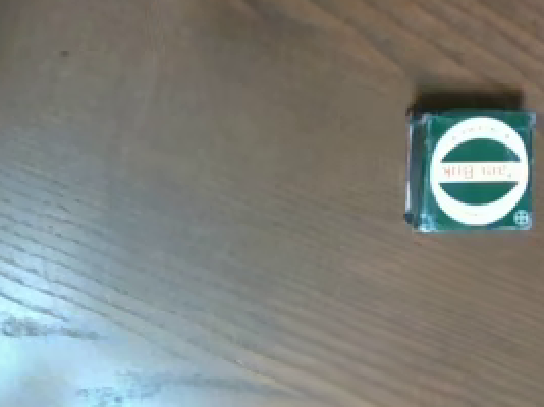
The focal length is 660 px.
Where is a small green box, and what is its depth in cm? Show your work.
Pixel: (471, 145)
Edges: (408, 170), (530, 170)
Size in the image = 530 - 408 = 122 px
Actual size: about 6.6 cm
Depth = focal length * actual size / size in the image = 660 * 6.6 / 122 = 35.7 cm
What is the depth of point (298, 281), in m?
0.36
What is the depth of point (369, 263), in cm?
36.4
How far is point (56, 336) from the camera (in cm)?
33.7
